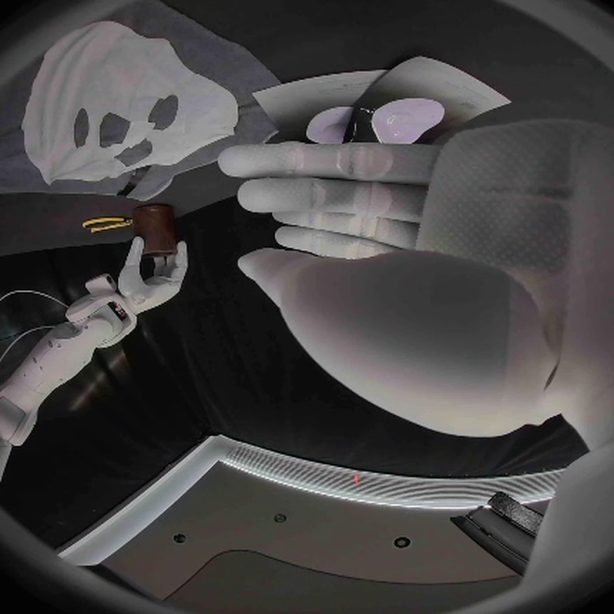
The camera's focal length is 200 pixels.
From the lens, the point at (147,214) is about 13.9 in away.
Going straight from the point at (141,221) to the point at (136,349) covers 41.3 in.
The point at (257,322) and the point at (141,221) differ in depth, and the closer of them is the point at (141,221).
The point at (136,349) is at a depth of 42.4 in.
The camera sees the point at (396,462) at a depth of 38.8 in.
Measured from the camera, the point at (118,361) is 39.1 in away.
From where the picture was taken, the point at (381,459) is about 39.6 in away.
